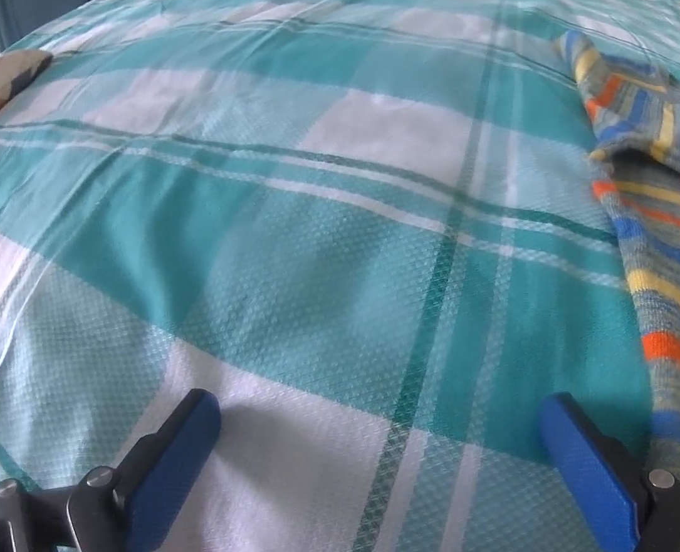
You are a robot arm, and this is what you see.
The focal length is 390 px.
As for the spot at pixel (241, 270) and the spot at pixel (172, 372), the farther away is the spot at pixel (241, 270).
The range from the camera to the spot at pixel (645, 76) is 23 cm.
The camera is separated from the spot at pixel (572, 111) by 19 cm.
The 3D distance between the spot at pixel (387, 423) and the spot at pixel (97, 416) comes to 9 cm.
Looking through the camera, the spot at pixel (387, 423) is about 10 cm away.
